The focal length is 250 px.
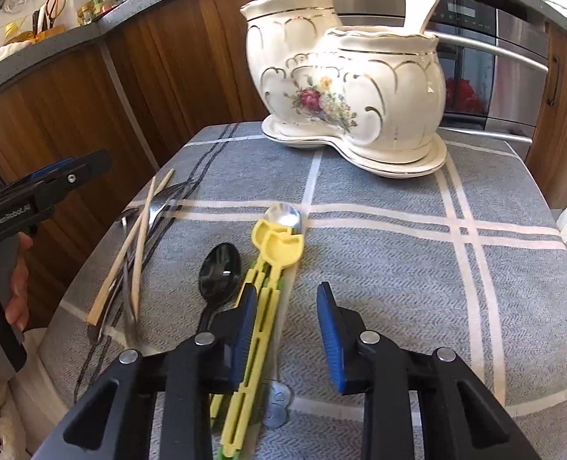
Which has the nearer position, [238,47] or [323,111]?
[323,111]

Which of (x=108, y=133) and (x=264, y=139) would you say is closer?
(x=264, y=139)

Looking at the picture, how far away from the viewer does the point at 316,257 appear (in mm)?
157

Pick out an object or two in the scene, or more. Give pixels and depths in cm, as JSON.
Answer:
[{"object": "holder", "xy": [349, 84], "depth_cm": 13.9}, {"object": "chopsticks", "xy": [139, 248], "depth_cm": 17.6}, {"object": "shiny steel spoon", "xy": [287, 213], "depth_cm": 18.2}, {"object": "cloth", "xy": [451, 288], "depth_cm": 12.0}, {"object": "black spoon", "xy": [220, 272], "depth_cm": 14.8}]

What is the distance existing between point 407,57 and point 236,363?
0.578 ft

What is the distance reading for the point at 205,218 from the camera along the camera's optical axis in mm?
201

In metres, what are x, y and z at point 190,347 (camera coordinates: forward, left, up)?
(0.071, 0.030, -0.038)

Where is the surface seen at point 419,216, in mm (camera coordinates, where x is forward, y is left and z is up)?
(162, -97, 10)

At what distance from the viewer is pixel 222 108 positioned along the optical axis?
49.7cm

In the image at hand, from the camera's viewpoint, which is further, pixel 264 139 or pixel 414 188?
pixel 264 139

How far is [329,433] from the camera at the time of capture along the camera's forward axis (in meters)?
0.086

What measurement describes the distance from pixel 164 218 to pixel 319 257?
0.470 ft

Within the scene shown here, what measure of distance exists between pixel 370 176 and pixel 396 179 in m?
0.021

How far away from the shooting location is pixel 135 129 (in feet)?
1.707

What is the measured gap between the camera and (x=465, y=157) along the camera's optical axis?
194 mm

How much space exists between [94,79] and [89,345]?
0.539 meters

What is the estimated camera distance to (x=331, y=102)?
0.166 metres

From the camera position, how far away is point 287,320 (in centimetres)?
13.1
